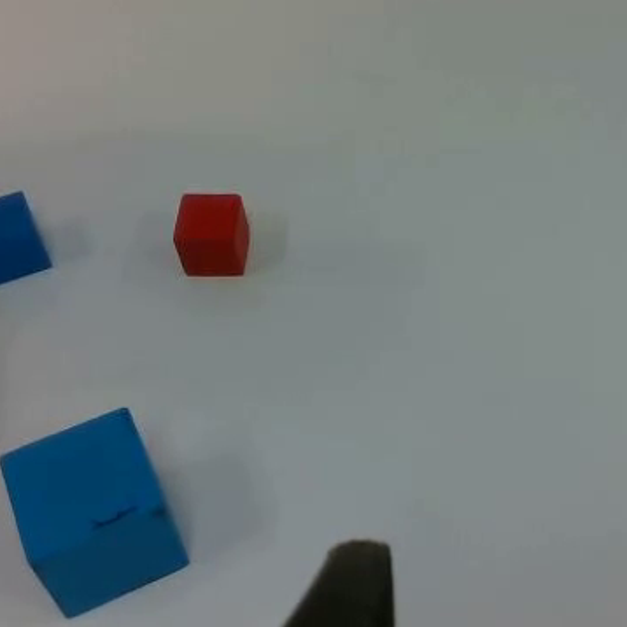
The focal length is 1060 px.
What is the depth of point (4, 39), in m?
0.652
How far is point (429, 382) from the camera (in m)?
0.476
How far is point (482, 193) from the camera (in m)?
0.556
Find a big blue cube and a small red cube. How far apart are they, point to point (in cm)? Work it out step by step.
Big blue cube: pixel (91, 512), depth ~ 38.4 cm
Small red cube: pixel (209, 233), depth ~ 50.2 cm
Gap across the image ~ 11.1 cm
Depth gap = 50.2 - 38.4 = 11.8 cm
Distance = sqrt(gap across the image**2 + depth gap**2) = sqrt(11.1**2 + 11.8**2) = 16.2 cm
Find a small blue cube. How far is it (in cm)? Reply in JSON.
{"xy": [9, 237], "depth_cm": 50.6}
